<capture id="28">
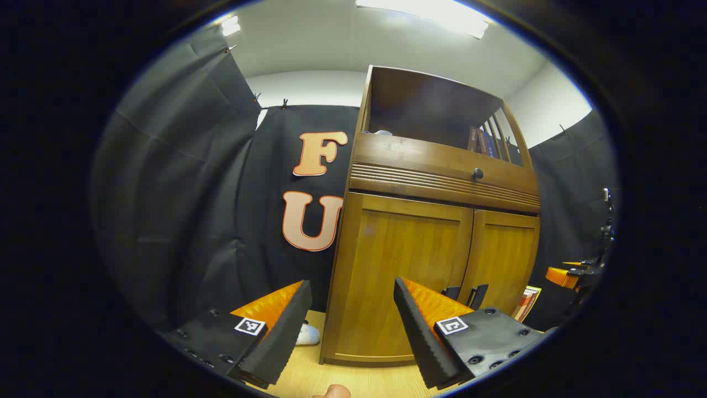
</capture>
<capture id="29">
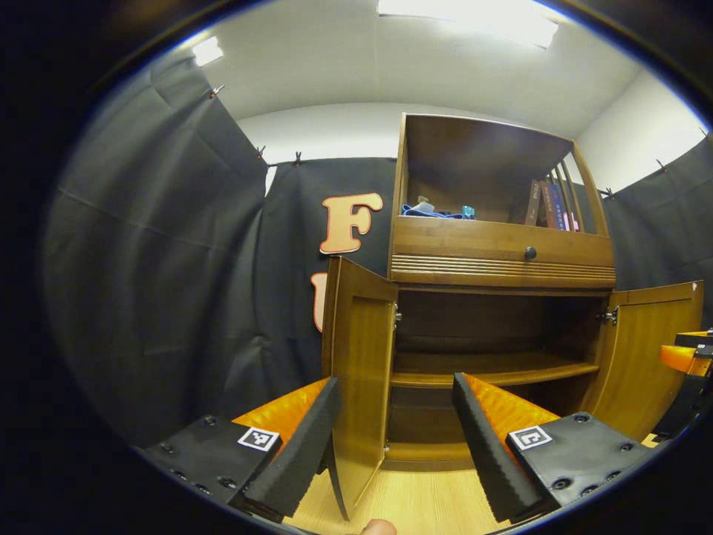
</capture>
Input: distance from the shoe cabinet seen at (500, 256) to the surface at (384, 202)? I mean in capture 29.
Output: I get 715 mm.
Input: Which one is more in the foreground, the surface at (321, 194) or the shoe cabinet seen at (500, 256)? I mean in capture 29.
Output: That would be the shoe cabinet seen at (500, 256).
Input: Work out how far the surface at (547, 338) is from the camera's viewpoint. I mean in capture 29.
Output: Its depth is about 593 mm.
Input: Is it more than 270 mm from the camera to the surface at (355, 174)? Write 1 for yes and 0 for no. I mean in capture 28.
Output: 1
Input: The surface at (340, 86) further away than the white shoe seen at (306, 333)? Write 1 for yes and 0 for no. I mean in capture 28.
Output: 1
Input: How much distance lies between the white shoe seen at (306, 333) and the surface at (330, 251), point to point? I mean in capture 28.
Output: Best guess: 466 mm.
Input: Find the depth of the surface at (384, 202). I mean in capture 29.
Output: Estimated at 1029 mm.
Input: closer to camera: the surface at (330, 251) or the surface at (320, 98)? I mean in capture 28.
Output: The nearer one is the surface at (330, 251).
